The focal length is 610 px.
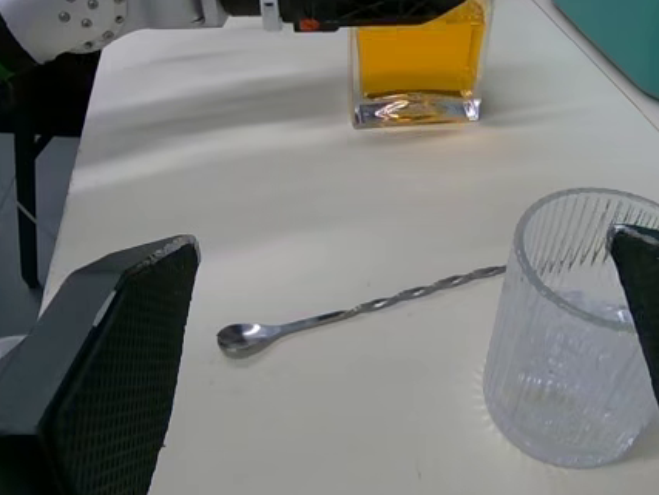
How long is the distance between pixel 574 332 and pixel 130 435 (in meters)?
0.15

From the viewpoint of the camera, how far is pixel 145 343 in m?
0.08

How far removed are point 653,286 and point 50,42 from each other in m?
0.34

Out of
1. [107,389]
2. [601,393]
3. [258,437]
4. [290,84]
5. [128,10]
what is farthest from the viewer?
[290,84]

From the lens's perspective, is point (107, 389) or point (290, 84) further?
point (290, 84)

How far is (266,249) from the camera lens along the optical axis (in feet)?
1.10

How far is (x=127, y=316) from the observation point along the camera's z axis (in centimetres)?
7.4

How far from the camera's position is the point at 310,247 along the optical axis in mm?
334

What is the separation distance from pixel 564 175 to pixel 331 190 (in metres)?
0.14

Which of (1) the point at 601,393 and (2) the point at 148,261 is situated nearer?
(2) the point at 148,261

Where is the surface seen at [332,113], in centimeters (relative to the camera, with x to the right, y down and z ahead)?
(0.2, -9.5, 42.4)

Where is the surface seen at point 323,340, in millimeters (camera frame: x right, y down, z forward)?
(-3, 43, 293)

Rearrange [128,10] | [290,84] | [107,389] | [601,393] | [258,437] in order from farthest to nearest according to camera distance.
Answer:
[290,84] > [128,10] > [258,437] > [601,393] > [107,389]

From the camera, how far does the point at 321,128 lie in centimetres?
41.2

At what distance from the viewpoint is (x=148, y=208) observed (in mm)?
362

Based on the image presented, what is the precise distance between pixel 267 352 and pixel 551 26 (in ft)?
1.30

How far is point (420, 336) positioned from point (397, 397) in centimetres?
3.3

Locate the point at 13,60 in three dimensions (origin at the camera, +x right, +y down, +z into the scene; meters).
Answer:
(-0.174, -0.103, 0.331)

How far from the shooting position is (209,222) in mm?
352

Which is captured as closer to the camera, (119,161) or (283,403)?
(283,403)

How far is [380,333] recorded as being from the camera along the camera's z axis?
0.29 meters

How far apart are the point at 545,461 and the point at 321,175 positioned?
20.7cm

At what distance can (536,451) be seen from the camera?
245 millimetres
